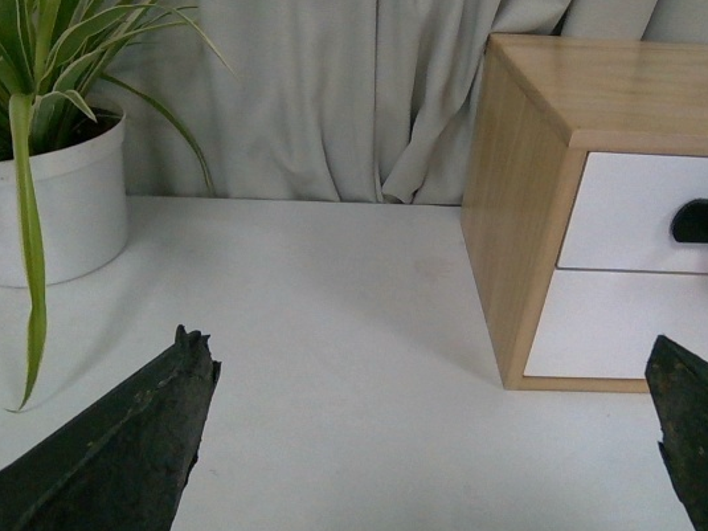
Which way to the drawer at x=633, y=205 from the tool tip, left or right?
right
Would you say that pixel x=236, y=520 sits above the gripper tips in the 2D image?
no
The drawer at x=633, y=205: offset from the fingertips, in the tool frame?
5.7 inches right; 2.5 inches down; 8.2 inches forward
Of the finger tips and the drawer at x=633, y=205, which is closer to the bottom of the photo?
the finger tips
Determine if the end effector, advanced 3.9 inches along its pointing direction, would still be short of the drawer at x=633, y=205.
yes
